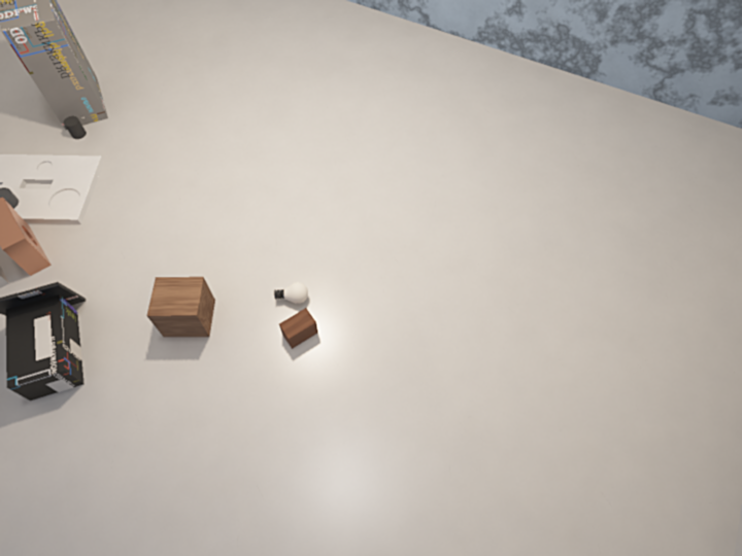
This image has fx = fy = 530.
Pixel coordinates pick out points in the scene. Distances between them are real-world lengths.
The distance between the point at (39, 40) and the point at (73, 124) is 5.1 in.
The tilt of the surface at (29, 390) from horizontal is 90 degrees.
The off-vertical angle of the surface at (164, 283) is 90 degrees.
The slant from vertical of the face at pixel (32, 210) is 90 degrees.
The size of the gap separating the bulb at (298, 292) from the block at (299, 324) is 0.8 in.
